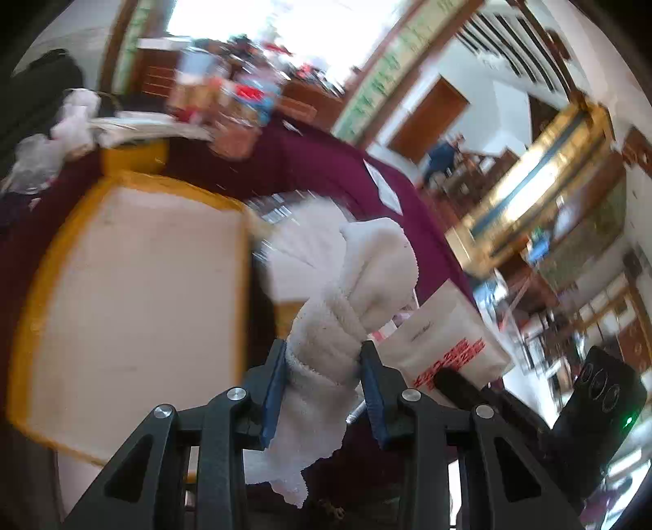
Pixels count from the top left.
Could you estimate how far the point at (x=194, y=102) is from the camera? Roughly is fine. Answer in a sentence.
The point at (x=194, y=102) sits about 13 inches away.
Please estimate how far the point at (x=506, y=314) lies from the point at (x=437, y=350). Roughly is fine. Tell me briefly.
Somewhere around 127 inches.
distance from the point at (x=340, y=370) to the point at (x=194, y=102)? Roughly is fine. Tell me briefly.
Just about 19 inches.
